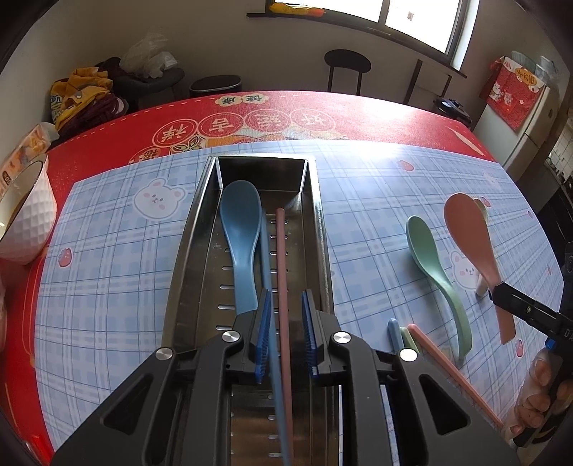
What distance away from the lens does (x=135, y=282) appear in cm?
15.3

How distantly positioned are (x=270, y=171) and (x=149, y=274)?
0.141m

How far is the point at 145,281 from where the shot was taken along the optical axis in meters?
0.154

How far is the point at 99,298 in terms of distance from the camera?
0.139m

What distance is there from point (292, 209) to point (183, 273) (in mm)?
115

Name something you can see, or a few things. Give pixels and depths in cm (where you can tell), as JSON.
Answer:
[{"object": "white textured bowl", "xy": [29, 222]}, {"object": "long steel tray", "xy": [192, 229], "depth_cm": 13.9}, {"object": "pink chopstick", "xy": [281, 251], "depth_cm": 17.7}, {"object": "stool", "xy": [347, 59], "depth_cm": 79.4}, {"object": "blue spoon", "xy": [240, 229], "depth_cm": 17.2}]

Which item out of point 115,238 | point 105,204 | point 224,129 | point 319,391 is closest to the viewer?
point 319,391

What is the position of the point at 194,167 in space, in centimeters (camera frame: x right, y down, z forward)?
(-10.4, -8.1, 23.0)

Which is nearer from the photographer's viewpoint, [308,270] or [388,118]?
[308,270]

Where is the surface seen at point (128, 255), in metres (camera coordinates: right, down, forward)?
(-0.144, 0.015, 0.165)

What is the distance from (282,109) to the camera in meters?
0.329

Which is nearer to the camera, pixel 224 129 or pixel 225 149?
pixel 225 149

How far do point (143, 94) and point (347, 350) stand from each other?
0.913m

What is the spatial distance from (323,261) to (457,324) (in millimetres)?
140

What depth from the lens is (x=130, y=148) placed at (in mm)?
254

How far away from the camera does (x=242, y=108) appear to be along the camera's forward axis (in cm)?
32.4

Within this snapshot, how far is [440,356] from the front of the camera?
128 mm

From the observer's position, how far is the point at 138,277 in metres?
0.155
